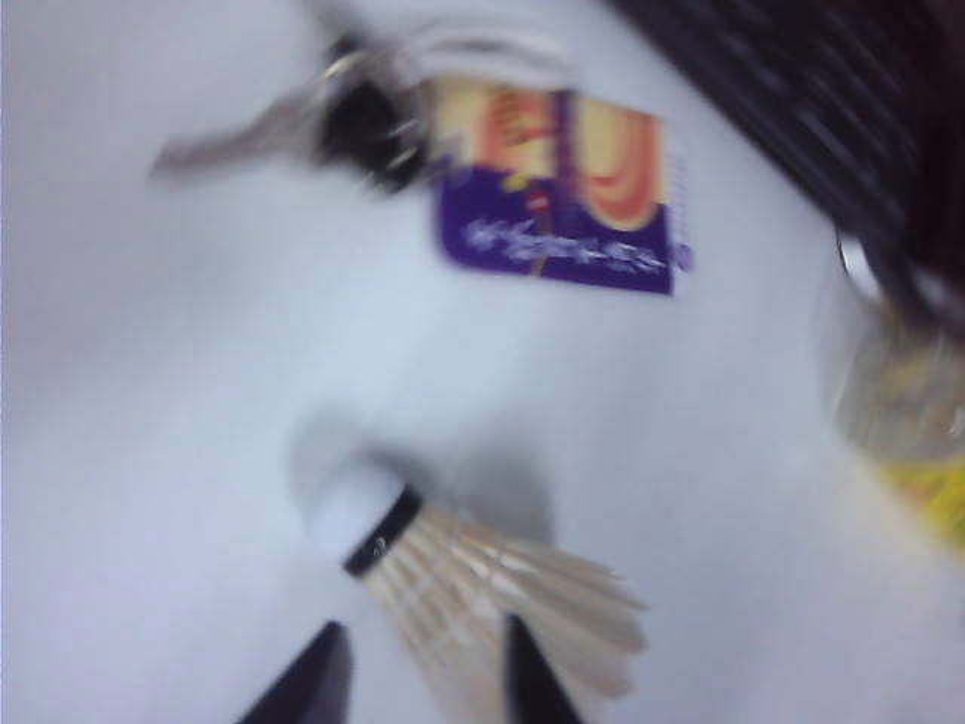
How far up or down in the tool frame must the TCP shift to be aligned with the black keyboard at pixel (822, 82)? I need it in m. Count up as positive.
0.044

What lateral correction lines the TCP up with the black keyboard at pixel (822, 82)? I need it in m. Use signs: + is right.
0.139

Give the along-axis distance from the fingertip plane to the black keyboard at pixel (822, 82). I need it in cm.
23.6

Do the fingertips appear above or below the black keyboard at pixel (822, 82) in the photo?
below

